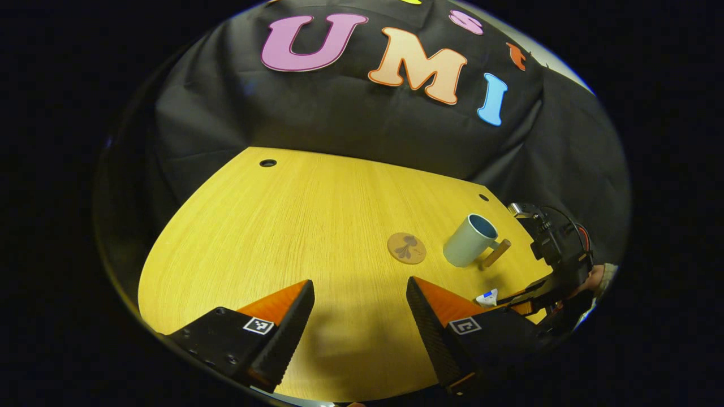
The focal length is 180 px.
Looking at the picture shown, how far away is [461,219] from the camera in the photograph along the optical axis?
1.565 ft

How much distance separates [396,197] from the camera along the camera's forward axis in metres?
0.49

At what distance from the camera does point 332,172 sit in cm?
51.2

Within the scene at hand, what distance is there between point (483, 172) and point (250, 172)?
998 mm

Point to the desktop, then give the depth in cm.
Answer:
(271, 237), 27.9 cm

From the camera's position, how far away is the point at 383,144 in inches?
24.00

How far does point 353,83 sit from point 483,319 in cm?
63.3

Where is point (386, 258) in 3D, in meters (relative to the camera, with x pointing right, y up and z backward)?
(0.042, -0.097, -0.306)

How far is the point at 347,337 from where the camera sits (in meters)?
0.18

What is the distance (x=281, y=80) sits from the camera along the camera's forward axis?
0.38 metres

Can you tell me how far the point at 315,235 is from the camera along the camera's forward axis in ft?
1.01

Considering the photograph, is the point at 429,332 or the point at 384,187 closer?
the point at 429,332

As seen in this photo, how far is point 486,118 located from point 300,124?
0.75 m

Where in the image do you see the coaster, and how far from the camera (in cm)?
[407, 248], 33.2 cm

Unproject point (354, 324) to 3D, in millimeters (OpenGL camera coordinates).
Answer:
(-10, -172, -194)

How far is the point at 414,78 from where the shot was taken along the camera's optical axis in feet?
1.40

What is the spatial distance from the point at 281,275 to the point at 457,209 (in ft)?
1.73

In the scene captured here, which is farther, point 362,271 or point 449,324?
point 362,271

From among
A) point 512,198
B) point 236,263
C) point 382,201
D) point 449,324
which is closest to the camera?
point 449,324
